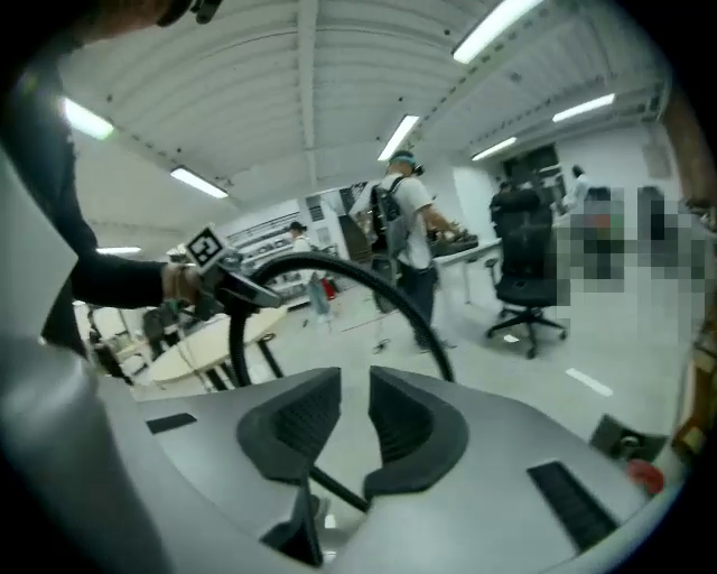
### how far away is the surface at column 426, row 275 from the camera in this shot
around 119.5 cm

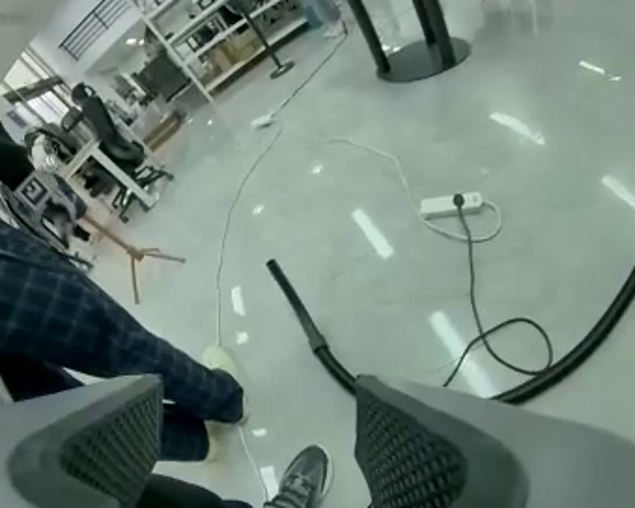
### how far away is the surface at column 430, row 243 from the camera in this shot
around 87.1 cm

